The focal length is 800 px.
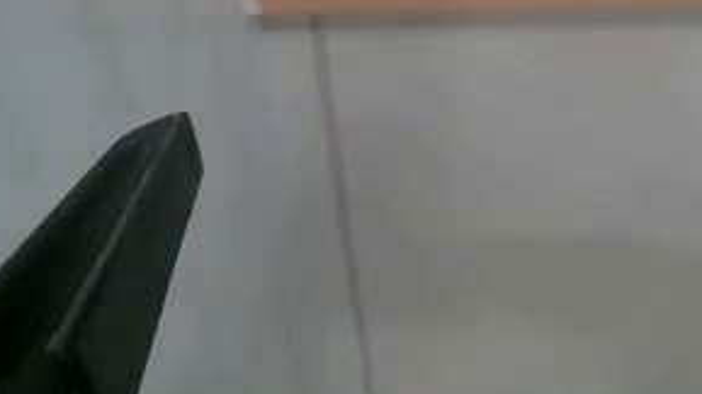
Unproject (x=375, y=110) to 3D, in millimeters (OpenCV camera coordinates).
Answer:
(16, -55, 505)

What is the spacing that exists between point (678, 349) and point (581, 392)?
106mm

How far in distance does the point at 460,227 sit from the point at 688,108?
182 mm

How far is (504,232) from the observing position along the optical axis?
580 mm

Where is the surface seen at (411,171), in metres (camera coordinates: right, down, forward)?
(0.042, -0.018, 0.542)

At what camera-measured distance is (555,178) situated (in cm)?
53.9

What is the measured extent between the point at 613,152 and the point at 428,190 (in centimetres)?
12.9

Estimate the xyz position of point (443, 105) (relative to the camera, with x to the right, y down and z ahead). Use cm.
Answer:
(5.9, -5.8, 49.9)

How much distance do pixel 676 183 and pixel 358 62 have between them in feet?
0.791

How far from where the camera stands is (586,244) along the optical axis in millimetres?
587

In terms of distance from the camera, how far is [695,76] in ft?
1.545

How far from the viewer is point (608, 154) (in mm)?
521

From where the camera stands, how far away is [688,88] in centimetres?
47.7

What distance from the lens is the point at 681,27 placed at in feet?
1.469

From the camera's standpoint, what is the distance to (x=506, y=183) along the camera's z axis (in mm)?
545

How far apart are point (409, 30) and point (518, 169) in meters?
0.133

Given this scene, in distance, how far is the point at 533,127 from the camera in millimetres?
508

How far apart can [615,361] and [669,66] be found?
1.065 feet
